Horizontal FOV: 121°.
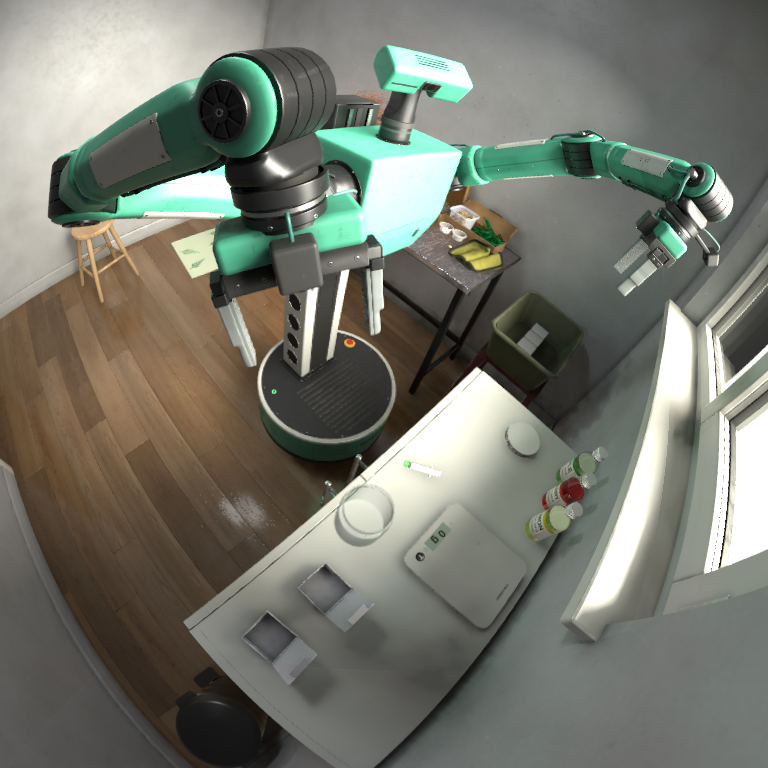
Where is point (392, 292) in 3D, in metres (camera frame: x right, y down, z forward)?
(0.050, -0.542, 2.109)

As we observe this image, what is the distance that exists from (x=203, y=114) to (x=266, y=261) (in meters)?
0.113

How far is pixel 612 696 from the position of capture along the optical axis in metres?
0.228

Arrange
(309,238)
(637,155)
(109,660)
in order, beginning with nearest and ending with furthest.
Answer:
(309,238), (637,155), (109,660)

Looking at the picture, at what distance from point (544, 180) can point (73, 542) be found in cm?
248.2

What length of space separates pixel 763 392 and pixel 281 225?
84.5cm

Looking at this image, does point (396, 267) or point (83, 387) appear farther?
point (396, 267)

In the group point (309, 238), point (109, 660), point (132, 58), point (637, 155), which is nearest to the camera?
point (309, 238)

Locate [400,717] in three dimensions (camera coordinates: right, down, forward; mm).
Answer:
(29, 578, 443)

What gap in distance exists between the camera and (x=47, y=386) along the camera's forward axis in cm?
135.8

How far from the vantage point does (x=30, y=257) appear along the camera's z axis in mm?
1465

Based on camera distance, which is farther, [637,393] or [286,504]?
[286,504]

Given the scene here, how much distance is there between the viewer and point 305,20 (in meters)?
1.370

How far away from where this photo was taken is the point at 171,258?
2.082 metres

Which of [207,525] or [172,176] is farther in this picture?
[207,525]

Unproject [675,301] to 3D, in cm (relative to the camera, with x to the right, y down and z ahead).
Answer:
(116.7, -33.0, 110.4)

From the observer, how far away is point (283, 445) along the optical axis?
1.429 meters

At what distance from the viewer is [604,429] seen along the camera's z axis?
1012mm

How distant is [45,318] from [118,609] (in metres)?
1.816

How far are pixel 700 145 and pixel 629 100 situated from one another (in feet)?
0.992

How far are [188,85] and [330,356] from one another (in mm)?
1350

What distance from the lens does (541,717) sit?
28.2 cm

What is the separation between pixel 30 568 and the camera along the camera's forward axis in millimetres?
793
